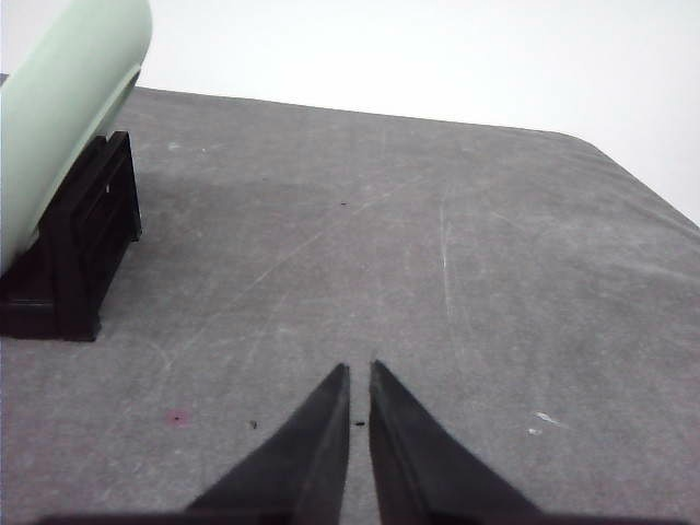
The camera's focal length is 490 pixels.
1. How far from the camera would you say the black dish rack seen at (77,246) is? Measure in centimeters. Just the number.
24.7
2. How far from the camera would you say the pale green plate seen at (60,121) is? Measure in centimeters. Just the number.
20.0
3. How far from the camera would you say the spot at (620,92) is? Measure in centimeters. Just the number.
68.1
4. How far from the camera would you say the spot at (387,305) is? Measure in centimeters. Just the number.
33.5
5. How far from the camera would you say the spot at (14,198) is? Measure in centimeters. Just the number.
20.1
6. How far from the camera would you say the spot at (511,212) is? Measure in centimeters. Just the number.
48.4
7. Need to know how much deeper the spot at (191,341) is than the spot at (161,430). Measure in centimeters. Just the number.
5.0
